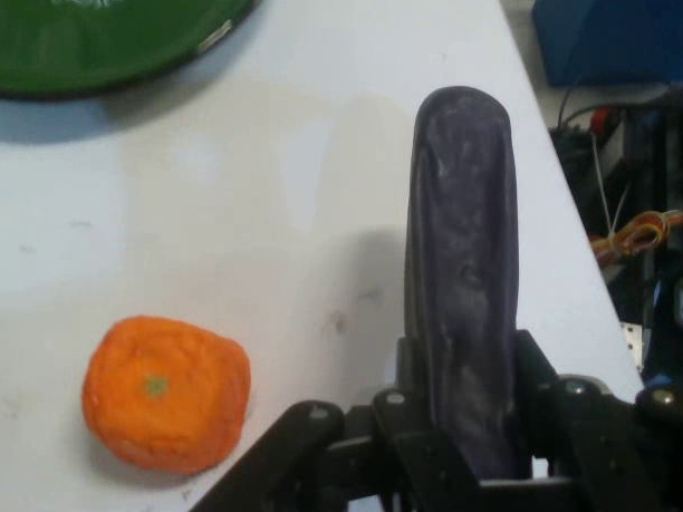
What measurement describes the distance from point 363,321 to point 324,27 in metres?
0.171

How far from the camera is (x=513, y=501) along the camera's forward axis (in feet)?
0.359

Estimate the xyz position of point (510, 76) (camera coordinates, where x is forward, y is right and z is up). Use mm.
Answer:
(365, 91, 97)

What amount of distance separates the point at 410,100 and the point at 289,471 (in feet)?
0.893

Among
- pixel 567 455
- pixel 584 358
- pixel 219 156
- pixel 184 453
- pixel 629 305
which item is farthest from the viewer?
pixel 629 305

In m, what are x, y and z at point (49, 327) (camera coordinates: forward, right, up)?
(0.302, -0.129, -0.032)

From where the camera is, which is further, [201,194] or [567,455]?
[201,194]

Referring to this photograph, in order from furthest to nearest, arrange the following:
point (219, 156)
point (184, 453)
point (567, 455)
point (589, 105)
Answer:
1. point (589, 105)
2. point (219, 156)
3. point (184, 453)
4. point (567, 455)

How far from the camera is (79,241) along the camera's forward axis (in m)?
0.318

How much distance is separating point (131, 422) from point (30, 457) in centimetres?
7.2

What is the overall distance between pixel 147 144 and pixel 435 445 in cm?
26.9

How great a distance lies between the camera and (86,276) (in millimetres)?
312

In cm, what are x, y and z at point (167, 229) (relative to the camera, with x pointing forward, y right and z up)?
(32.2, -8.3, 1.3)

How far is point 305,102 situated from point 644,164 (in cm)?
44.0

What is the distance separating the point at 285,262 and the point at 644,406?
0.655 ft

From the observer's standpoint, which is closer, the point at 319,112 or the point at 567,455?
the point at 567,455

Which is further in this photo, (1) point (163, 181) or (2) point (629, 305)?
(2) point (629, 305)

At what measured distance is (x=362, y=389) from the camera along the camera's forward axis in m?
0.293

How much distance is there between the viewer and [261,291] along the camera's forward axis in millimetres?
312

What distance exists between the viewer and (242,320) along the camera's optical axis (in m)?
0.306

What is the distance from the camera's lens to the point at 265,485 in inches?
4.38

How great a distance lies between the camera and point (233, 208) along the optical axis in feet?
1.077

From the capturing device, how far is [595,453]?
110mm
